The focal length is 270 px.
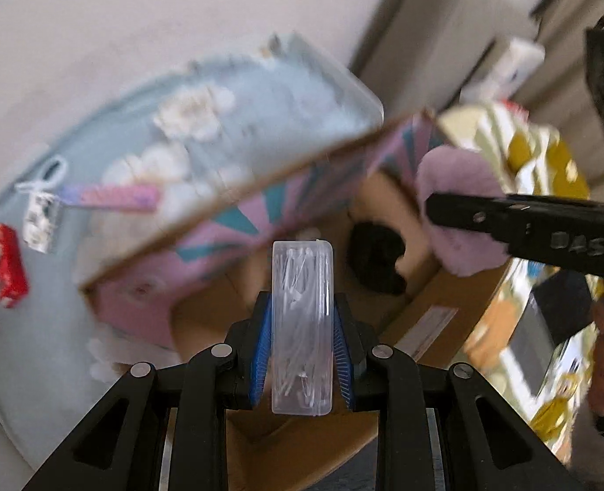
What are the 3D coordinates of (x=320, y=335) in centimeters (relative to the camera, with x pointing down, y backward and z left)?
(3.9, -11.2, -0.8)

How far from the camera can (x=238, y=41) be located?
29.4 centimetres

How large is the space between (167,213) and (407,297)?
254mm

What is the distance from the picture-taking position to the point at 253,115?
0.29m

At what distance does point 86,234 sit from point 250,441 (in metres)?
0.25

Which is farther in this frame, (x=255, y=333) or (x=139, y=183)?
(x=139, y=183)

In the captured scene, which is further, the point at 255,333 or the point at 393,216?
the point at 393,216

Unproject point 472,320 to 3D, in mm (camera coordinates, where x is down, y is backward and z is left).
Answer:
(56, -167, -128)

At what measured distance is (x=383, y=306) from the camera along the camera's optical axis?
0.26 metres

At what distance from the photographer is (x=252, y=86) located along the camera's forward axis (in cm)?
30.1

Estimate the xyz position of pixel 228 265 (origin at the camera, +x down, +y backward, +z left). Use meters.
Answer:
(0.017, -0.226, 0.063)

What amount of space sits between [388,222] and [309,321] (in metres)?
0.20

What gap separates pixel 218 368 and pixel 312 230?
203 millimetres

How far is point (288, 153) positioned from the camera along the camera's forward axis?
0.28m

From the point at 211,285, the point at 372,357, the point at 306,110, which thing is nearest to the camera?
the point at 372,357

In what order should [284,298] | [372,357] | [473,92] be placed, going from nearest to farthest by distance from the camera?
[372,357]
[284,298]
[473,92]

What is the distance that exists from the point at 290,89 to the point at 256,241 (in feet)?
0.73

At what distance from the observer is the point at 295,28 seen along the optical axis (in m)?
0.35

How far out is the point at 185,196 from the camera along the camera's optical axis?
0.24 m

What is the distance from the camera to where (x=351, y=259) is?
10.24 inches

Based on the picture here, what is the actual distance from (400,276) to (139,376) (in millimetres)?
249

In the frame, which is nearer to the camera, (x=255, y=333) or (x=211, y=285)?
(x=255, y=333)

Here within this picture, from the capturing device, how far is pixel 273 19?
301 mm
